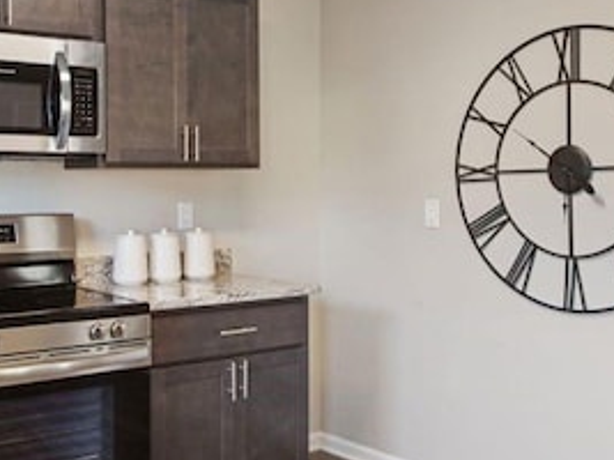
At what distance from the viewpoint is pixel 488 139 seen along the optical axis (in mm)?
3576

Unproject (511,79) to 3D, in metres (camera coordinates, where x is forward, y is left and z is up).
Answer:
(3.47, -0.80, 0.60)

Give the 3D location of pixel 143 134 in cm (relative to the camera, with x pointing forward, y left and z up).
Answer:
(330, 63, 37)

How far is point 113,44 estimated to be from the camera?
321cm

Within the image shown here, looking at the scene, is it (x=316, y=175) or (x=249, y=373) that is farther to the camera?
(x=316, y=175)

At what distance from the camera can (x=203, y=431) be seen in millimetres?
3207

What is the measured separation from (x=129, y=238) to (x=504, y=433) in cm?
168

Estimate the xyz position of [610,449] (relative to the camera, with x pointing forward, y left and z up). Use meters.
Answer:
(3.25, -1.06, -0.77)

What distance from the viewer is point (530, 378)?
11.5 ft

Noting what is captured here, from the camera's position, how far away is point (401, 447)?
13.2 ft

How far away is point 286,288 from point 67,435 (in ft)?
3.39

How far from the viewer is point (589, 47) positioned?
3.21m

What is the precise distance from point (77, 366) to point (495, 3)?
2.14 m

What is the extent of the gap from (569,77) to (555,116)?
15cm

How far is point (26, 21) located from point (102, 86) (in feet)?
1.18

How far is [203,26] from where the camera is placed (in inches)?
136

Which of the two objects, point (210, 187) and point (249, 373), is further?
point (210, 187)

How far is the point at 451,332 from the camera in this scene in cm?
378

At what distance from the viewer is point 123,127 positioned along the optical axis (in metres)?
3.25

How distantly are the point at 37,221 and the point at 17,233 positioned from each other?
0.10 metres

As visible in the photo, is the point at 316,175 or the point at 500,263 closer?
the point at 500,263
